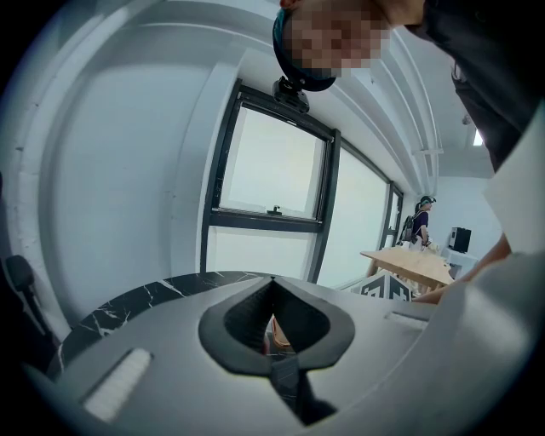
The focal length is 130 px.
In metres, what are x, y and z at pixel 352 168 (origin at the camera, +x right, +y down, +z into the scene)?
(0.886, -0.529, 1.225)

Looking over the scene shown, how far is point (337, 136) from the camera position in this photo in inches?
38.11

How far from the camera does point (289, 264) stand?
3.442ft

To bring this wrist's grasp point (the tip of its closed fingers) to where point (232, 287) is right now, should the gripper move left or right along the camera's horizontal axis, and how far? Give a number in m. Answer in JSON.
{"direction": "left", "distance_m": 0.038}

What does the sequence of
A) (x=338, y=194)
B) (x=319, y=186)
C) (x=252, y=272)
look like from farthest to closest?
(x=338, y=194) → (x=319, y=186) → (x=252, y=272)

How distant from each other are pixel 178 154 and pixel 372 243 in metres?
2.414

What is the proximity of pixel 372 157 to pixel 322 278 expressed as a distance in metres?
1.539

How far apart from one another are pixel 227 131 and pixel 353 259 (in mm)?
1917

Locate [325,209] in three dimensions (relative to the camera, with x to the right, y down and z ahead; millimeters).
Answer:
(445, -53, 1020)

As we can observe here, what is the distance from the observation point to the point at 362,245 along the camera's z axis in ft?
5.073

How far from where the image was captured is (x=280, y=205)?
3.115 feet

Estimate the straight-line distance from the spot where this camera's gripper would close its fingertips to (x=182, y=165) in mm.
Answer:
452

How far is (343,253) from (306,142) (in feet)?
4.089

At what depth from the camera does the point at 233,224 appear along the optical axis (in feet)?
2.479

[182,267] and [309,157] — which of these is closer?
[182,267]

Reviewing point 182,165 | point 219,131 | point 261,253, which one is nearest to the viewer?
point 182,165

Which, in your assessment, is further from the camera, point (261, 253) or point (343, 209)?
point (343, 209)

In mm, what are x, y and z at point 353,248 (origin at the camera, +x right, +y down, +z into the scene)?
(1036, 408, 1445)

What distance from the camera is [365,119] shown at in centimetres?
76.9

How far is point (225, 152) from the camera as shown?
66.2cm

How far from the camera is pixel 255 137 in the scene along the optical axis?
784mm

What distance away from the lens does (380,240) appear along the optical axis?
71.93 inches

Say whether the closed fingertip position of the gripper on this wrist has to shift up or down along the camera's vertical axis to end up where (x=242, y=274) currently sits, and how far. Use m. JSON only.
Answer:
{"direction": "down", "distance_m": 0.181}

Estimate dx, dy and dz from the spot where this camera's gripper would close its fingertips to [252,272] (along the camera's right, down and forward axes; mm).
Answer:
(-92, 183, 403)

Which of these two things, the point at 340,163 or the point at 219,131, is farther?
the point at 340,163

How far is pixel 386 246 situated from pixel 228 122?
3074 millimetres

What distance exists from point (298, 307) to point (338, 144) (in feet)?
4.211
